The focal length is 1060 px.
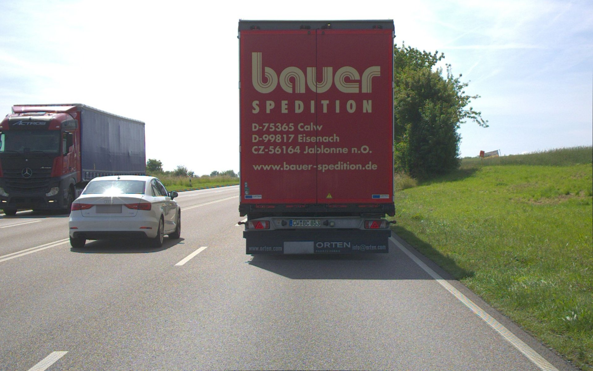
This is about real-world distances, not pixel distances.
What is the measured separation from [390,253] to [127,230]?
4.74m

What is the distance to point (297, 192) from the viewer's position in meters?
17.0

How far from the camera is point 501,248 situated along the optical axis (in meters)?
19.3

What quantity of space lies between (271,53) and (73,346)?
8.74 metres

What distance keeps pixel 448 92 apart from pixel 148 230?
156 feet

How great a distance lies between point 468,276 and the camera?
1462cm

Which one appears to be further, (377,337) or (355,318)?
(355,318)

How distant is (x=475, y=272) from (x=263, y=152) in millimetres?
4156

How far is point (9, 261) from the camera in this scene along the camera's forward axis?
1737 centimetres

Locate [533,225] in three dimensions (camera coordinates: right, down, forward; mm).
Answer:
(6026, 1104, 26731)

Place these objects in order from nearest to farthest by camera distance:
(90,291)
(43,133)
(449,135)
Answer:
(90,291), (43,133), (449,135)

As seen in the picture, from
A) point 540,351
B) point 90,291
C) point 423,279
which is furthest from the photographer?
point 423,279

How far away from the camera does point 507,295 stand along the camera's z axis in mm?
12369

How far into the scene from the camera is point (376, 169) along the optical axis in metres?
16.9

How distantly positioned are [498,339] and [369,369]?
75.7 inches

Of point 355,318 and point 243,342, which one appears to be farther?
point 355,318

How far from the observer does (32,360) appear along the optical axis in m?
8.40

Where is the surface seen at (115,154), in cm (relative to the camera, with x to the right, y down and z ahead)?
(-750, -111, 4421)

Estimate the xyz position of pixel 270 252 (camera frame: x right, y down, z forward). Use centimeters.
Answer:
(-39, 113, 1704)

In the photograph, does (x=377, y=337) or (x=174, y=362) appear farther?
(x=377, y=337)

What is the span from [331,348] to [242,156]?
326 inches

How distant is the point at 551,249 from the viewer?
19891 mm

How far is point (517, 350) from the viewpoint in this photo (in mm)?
8928
